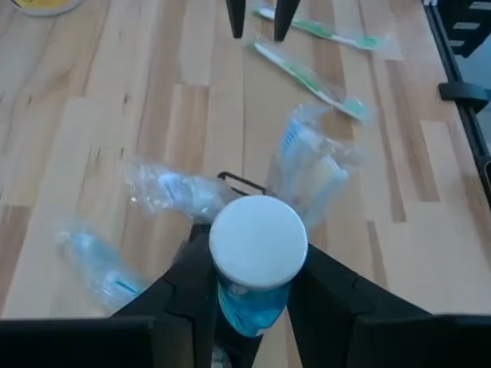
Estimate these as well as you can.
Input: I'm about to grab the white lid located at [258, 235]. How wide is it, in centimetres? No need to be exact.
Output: 2
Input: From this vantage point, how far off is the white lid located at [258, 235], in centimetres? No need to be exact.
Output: 8
